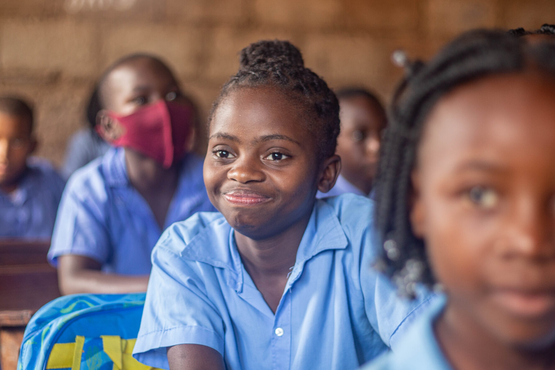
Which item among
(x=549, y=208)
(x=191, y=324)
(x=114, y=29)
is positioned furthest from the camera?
(x=114, y=29)

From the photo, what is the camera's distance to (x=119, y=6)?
4.56 m

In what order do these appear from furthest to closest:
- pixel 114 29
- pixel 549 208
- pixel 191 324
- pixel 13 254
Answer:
1. pixel 114 29
2. pixel 13 254
3. pixel 191 324
4. pixel 549 208

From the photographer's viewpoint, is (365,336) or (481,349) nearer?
(481,349)

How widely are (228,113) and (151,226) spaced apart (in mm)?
1158

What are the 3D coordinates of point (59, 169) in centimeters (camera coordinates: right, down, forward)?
(-138, -10, 450)

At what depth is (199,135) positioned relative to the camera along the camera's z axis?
4.81 meters

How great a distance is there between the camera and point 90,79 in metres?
4.57

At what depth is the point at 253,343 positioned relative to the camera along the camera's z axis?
4.64 ft

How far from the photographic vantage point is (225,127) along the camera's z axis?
4.79ft

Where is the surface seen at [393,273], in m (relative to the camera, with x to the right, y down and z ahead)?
(0.14, 0.10, 0.86)

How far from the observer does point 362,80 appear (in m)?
5.07

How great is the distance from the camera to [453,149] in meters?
0.74

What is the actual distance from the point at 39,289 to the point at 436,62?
1.76m

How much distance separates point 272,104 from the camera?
1.44 meters

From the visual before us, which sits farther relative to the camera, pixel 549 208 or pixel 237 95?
pixel 237 95

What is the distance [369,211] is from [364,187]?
1.65m

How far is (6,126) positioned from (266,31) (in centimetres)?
204

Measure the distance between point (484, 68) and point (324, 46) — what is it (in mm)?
4309

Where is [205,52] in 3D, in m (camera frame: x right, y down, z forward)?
(-0.47, -0.87, 4.75)

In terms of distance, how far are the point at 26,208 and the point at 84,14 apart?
1568 millimetres

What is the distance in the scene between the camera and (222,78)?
4.81m

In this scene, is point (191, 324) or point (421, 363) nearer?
point (421, 363)
